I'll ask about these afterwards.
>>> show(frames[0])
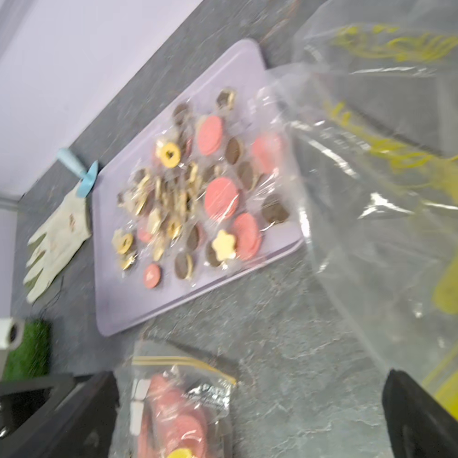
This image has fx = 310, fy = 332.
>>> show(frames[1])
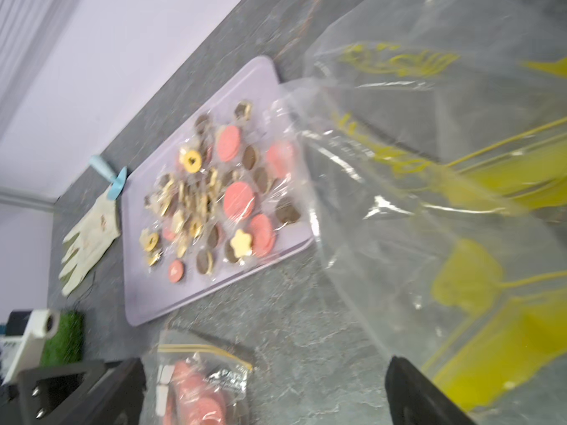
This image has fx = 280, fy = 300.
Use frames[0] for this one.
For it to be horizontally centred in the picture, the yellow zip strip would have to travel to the right.
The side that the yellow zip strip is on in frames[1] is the left.
